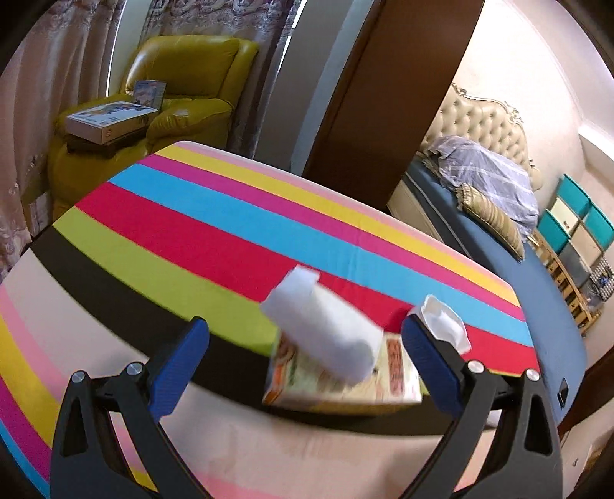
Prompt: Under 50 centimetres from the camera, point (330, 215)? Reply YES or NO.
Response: YES

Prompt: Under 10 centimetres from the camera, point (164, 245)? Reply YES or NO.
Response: NO

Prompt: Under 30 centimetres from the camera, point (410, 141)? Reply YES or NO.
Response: NO

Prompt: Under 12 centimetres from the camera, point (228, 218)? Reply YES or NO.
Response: NO

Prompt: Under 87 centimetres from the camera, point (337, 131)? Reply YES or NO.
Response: YES

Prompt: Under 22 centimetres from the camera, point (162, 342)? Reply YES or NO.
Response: YES

